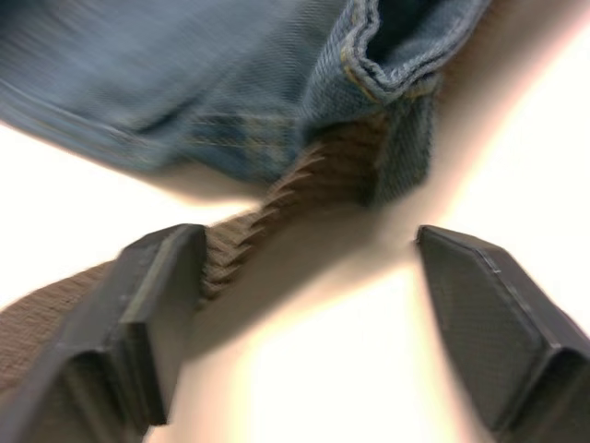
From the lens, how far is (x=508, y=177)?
104mm

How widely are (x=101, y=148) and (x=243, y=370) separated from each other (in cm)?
10.1

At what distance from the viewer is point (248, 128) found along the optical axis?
10.7cm

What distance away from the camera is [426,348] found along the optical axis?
89 millimetres

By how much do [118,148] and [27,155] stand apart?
47mm

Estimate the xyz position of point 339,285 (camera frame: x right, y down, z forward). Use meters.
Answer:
(0.014, 0.019, 0.101)

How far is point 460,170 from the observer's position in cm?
10.8

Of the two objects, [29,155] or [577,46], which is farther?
[29,155]

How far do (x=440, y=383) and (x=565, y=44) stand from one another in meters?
0.12

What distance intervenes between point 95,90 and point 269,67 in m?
0.09

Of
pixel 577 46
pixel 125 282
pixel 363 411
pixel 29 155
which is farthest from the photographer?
pixel 29 155

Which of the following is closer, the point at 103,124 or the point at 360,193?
the point at 360,193

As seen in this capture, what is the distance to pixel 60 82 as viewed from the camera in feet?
0.54

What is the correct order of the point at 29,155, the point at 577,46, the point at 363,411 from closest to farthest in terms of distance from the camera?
the point at 363,411 → the point at 577,46 → the point at 29,155

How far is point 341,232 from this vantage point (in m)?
0.11

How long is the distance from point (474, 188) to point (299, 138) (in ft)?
0.18

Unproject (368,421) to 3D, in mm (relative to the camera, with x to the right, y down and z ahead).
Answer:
(18, 48, 83)

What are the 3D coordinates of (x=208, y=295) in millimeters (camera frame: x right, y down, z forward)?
(-21, 19, 91)

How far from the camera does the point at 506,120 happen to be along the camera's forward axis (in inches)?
4.40

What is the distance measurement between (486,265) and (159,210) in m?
0.10

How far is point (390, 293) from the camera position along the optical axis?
9.8 cm

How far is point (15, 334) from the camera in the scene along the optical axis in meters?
0.09
